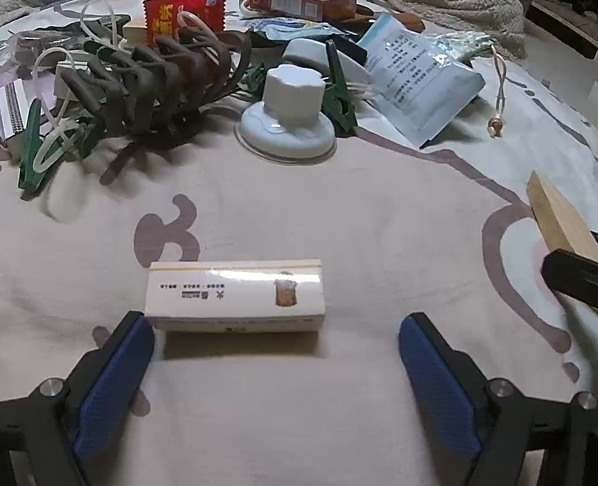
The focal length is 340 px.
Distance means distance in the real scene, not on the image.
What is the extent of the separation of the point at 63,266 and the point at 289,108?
0.121 metres

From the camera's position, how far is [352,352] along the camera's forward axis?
0.105 metres

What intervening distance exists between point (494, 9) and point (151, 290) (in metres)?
0.608

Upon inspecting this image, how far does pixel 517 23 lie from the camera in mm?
400

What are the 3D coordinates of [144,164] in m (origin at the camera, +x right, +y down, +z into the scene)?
(-0.074, -0.037, 0.148)

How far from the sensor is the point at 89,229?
0.393ft

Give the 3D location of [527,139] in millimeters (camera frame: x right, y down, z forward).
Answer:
(190, -81, 226)

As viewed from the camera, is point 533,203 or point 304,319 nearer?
point 304,319

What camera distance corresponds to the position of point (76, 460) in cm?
4.6

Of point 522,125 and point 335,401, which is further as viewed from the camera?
point 522,125

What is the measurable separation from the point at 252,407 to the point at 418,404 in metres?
0.052

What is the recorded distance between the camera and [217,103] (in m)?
0.189

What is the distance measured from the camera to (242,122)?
0.166 m

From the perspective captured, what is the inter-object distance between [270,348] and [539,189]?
0.174 meters

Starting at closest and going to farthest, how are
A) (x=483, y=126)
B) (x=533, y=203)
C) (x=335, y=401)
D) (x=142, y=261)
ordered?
(x=335, y=401) → (x=142, y=261) → (x=533, y=203) → (x=483, y=126)

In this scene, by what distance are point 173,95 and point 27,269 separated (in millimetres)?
98

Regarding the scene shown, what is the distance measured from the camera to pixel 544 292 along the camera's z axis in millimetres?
131

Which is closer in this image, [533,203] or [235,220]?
[235,220]

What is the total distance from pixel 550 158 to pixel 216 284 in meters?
0.269

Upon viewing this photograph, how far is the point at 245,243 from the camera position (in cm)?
12.6

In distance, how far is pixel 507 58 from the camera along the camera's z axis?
1.357 ft

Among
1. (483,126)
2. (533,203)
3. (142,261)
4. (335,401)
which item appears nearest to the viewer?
(335,401)

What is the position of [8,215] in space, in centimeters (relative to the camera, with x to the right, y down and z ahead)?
(-13.3, -1.1, 11.5)
